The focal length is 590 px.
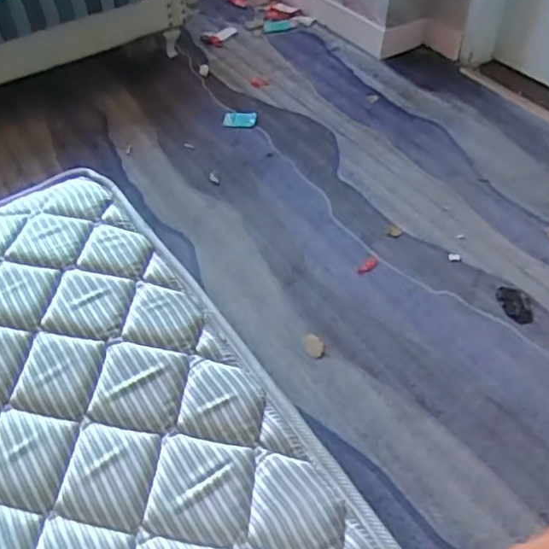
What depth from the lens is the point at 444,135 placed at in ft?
6.51

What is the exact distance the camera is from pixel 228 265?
61.22 inches

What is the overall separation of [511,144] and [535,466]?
111.1cm

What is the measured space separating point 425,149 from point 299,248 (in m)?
0.64

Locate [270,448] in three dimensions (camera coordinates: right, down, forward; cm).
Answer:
(-0.5, 19.7, 66.2)

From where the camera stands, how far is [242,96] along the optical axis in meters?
2.02

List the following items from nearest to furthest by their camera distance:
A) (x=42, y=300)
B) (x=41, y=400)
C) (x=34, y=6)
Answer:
(x=41, y=400), (x=42, y=300), (x=34, y=6)

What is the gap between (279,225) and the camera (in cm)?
164.5

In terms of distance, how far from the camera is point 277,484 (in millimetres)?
622

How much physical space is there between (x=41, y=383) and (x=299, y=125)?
1475 mm

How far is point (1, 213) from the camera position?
899mm

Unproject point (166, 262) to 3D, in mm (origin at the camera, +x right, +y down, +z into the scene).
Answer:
(-154, -17, 842)

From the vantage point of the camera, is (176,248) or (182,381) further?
(176,248)

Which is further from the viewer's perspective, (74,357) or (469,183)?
(469,183)

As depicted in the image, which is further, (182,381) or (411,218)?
(411,218)

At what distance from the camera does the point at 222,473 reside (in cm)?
62.2

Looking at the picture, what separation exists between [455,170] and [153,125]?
973mm

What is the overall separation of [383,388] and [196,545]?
0.81 metres

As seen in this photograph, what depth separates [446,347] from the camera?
1403 mm

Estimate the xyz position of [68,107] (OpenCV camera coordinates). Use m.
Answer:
(-0.705, -0.573, 2.010)

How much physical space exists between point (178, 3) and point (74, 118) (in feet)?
1.77

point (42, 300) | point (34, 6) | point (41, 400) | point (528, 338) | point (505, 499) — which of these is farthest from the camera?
point (34, 6)

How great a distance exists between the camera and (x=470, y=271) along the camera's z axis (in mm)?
1557
